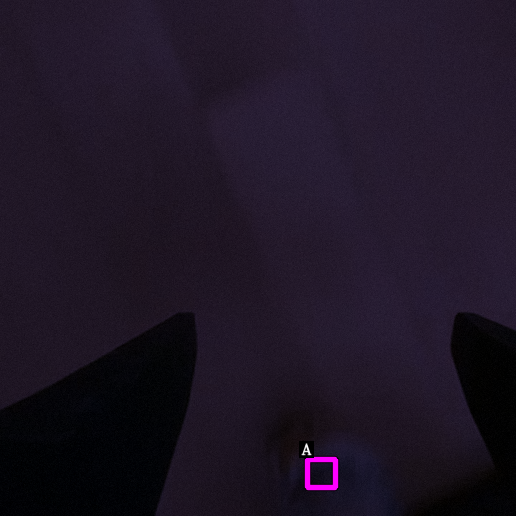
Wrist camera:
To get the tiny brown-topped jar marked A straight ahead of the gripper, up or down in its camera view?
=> down
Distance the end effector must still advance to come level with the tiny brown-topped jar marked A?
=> roughly 4.6 cm
